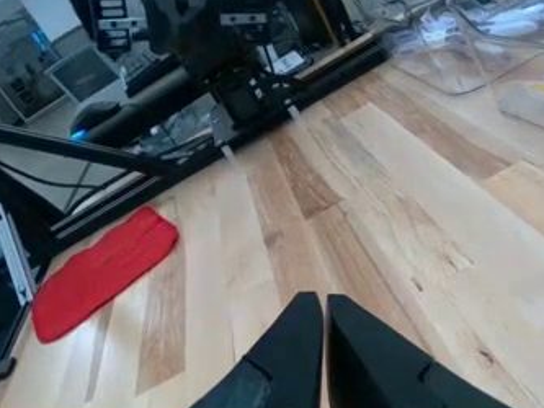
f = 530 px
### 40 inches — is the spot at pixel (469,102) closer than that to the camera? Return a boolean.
true

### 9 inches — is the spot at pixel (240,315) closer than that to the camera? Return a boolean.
false

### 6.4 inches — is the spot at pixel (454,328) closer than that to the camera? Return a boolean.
false

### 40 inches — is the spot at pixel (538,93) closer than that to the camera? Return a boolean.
true

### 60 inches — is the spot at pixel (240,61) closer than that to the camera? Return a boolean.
true

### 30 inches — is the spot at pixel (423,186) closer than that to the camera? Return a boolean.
true

